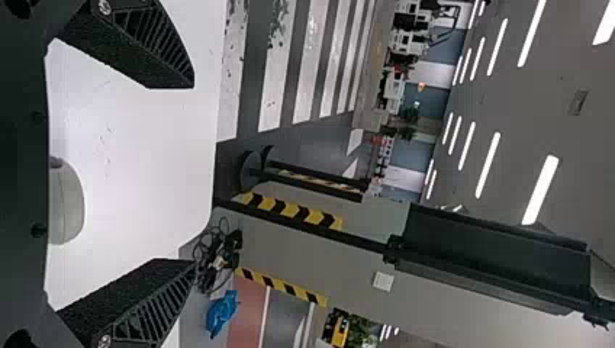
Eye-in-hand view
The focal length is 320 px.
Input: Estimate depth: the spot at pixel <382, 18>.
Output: 645.0 cm
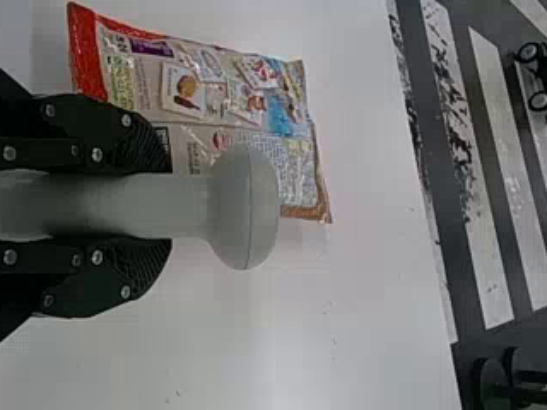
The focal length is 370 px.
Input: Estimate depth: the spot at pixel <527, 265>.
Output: 258.7 cm
